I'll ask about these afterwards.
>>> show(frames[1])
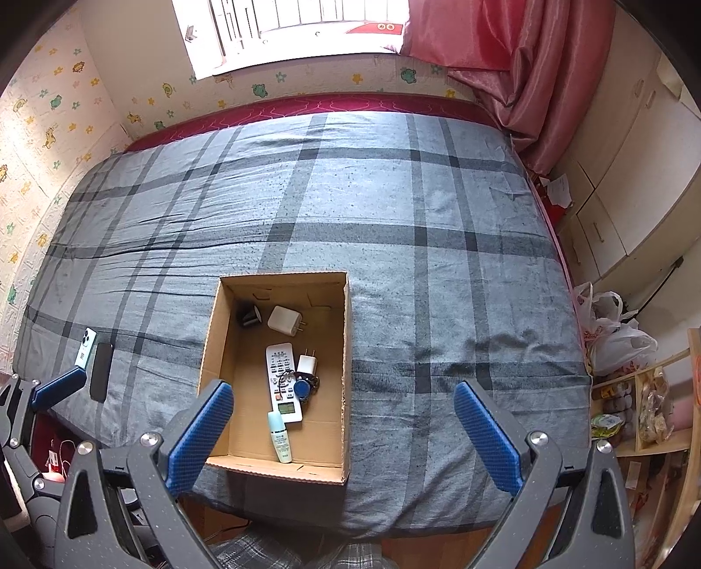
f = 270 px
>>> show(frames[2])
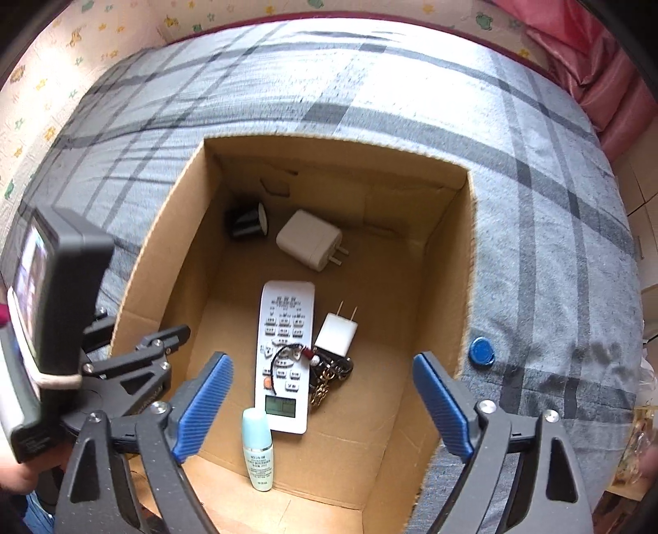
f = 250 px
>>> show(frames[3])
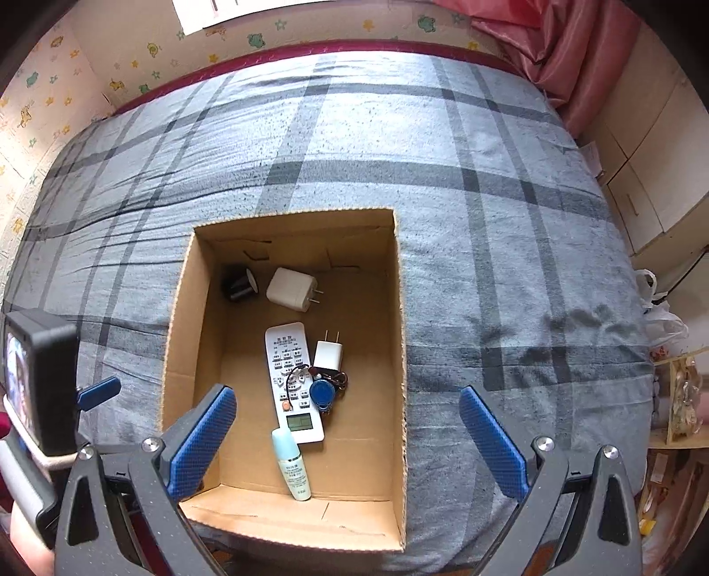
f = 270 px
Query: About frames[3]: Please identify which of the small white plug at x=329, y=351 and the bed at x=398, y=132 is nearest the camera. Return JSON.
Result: {"estimate": "small white plug"}
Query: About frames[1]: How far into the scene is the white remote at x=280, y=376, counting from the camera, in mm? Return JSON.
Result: {"estimate_mm": 421}
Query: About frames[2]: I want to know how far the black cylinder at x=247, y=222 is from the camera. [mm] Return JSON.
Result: {"estimate_mm": 237}
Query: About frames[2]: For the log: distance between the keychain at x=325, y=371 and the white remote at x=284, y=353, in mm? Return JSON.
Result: {"estimate_mm": 37}
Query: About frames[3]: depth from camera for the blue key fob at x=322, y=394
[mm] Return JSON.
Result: {"estimate_mm": 274}
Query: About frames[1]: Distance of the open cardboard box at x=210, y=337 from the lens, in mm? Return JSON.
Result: {"estimate_mm": 377}
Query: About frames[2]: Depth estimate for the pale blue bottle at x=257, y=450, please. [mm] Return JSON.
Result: {"estimate_mm": 171}
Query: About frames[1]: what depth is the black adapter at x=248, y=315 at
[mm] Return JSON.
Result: {"estimate_mm": 470}
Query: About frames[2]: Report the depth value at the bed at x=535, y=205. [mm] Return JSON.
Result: {"estimate_mm": 244}
